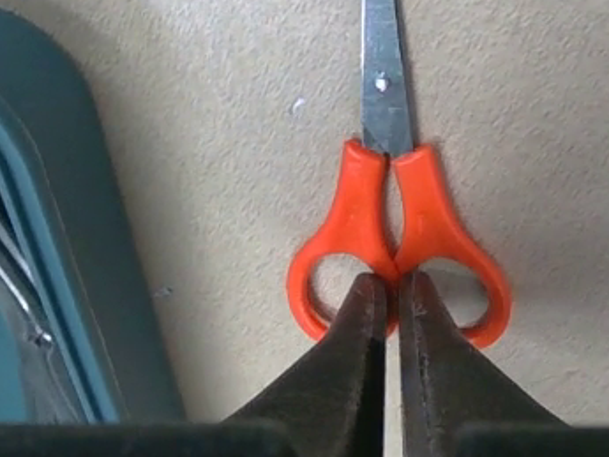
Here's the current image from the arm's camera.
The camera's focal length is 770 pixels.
Query: distance camera the surface at (216, 390)
I need it in inches. Round it.
Result: 7 inches
Query: Depth to the surface at (493, 4), please. I need it in inches. Round it.
Result: 5 inches
Query: Need depth of the surface at (435, 134) from the camera. I need it in inches. Round it.
Result: 5 inches
Query: What's the depth of the surface at (466, 22) in this frame (inches)? Round it.
Result: 5 inches
